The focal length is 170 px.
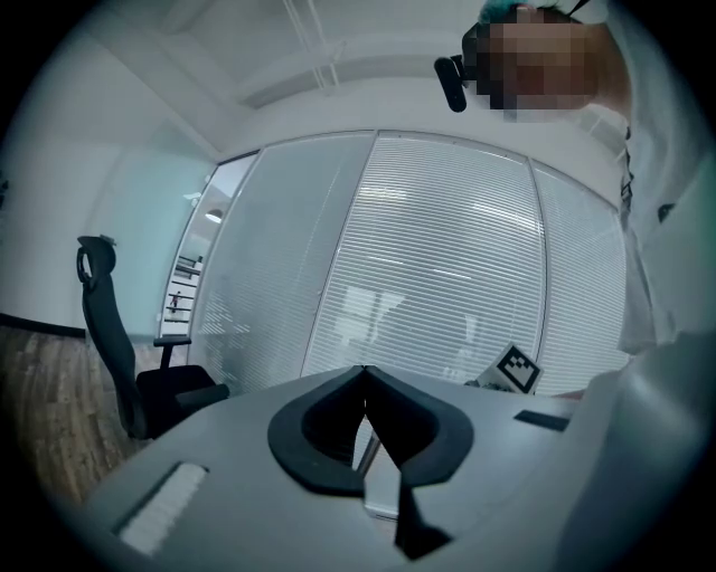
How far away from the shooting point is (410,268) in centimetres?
76.1

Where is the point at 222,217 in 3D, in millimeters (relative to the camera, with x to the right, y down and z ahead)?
(-1254, -622, 1220)

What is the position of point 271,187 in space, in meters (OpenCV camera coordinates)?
(-0.697, -0.774, 1.125)

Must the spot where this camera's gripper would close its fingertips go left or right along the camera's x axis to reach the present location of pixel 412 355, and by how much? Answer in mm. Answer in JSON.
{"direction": "right", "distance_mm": 216}

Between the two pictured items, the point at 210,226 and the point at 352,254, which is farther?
the point at 210,226

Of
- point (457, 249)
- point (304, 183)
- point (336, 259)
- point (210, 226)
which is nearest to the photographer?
point (457, 249)

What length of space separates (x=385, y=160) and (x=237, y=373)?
1.674m

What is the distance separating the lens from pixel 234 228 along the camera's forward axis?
113.7cm

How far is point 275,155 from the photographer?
122.6 cm

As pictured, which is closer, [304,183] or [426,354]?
[426,354]

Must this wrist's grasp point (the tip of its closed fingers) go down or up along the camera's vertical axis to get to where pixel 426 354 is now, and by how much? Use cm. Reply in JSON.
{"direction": "down", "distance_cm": 24.5}

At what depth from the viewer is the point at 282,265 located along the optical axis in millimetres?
938

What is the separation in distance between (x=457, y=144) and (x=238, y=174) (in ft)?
7.460

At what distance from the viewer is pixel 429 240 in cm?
76.7

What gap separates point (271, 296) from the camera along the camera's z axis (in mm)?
915

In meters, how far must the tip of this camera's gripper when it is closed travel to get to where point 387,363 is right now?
0.663

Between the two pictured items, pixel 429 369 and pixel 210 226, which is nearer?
pixel 429 369

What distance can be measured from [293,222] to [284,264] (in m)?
0.275

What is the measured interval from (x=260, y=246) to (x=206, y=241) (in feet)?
4.655

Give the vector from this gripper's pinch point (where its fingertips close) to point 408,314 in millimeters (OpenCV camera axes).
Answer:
(206, 75, 611)

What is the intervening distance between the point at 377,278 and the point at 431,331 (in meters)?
0.338

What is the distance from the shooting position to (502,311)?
62.5 cm

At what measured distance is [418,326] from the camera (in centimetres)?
70.0

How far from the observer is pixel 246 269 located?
3.303 ft

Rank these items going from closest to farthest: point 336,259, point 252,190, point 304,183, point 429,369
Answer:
1. point 429,369
2. point 336,259
3. point 304,183
4. point 252,190

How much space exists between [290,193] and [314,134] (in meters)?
0.654

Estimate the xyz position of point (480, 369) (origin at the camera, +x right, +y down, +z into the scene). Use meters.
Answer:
(0.520, 0.364, 0.596)
